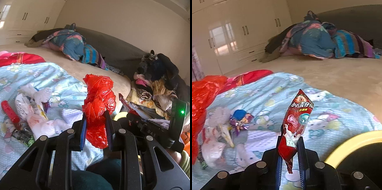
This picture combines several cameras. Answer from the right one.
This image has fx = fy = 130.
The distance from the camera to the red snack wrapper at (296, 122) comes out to 12 cm.
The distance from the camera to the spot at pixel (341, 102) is 39 cm.
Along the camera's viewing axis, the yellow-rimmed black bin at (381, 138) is 20 cm out.
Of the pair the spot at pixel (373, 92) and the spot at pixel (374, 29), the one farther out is the spot at pixel (374, 29).
